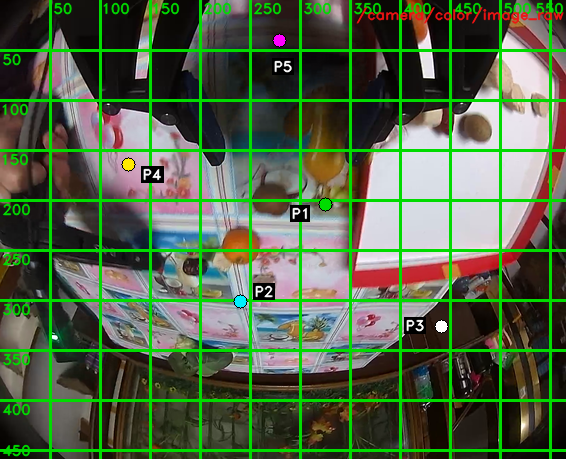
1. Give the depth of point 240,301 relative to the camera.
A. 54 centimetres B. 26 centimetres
B
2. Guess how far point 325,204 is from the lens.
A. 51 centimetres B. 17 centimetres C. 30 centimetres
B
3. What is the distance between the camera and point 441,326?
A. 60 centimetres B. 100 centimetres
B
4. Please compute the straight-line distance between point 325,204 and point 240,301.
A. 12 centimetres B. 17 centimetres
B
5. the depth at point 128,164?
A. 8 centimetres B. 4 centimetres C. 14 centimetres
C
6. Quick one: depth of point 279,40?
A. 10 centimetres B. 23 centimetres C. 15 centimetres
A
